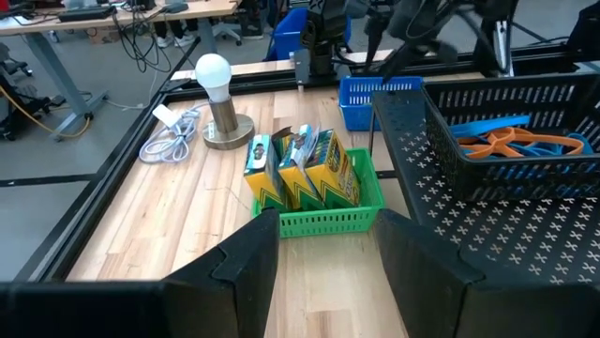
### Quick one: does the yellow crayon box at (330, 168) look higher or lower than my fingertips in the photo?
Higher.

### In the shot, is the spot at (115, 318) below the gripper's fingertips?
Yes.

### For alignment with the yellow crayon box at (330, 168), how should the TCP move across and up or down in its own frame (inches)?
right: 0.8 / down: 2.4

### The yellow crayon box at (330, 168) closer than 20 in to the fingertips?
Yes.

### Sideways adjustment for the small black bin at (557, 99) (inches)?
right: 9.3

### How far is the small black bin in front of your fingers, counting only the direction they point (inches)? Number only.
8.0

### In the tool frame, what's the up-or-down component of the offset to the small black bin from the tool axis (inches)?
up: 0.9

